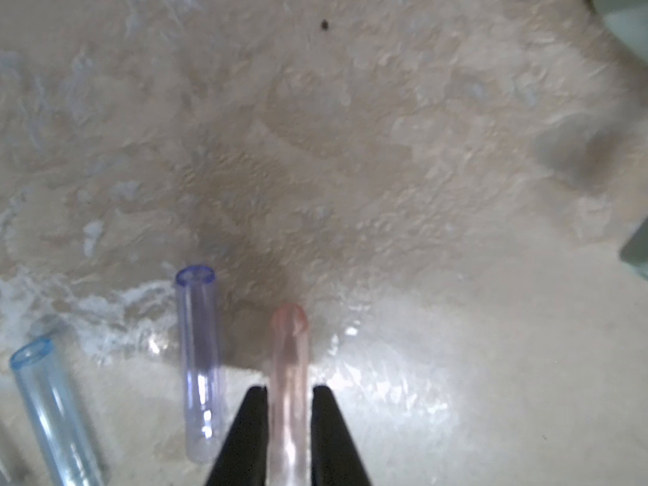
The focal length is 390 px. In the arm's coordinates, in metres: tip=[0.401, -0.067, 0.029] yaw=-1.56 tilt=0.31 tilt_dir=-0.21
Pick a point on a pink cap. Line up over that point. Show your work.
Pink cap: at (289, 350)
Where the gripper would land: (291, 380)
Gap right in the picture ≈ -0.001 m
Gap up in the picture ≈ 0.010 m
Picture right, in the arm's axes = (cos(yaw), sin(yaw)) = (cos(-1.56), sin(-1.56)) = (0.011, -1.000)
Picture up, in the arm's axes = (-sin(yaw), cos(yaw)) = (1.000, 0.011)
Move = gap right · picture right + gap up · picture up = -0.001 · (0.011, -1.000) + 0.010 · (1.000, 0.011) = (0.010, 0.001) m
Target = tip + move = (0.401, -0.067) + (0.010, 0.001) = (0.411, -0.066) m
Distance to move = √(0.010² + 0.001²) = 0.010 m
Lined up before moving (within 0.02 m)? 0.010 < 0.02, so yes
